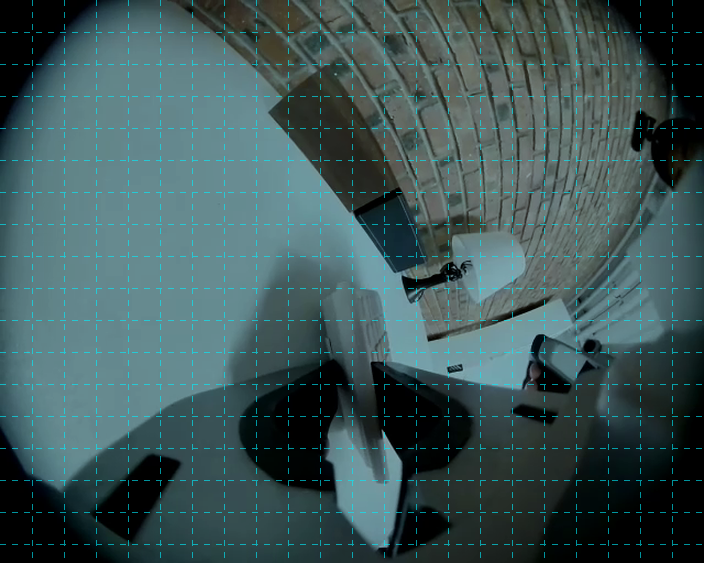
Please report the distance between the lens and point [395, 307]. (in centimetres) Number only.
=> 35
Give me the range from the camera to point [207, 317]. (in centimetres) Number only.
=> 7
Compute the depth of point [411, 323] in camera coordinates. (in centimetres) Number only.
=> 46
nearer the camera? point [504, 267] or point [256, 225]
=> point [256, 225]
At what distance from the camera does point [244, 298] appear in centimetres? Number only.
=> 9
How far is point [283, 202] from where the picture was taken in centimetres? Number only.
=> 15
